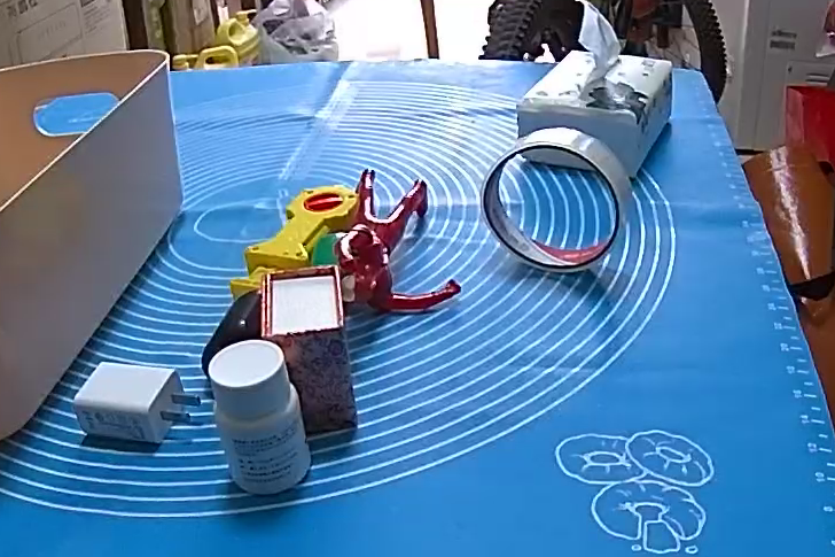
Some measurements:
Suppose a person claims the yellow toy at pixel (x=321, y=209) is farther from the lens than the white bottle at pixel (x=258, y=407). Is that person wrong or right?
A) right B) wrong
A
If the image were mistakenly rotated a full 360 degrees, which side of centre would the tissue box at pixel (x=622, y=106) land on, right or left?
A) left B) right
B
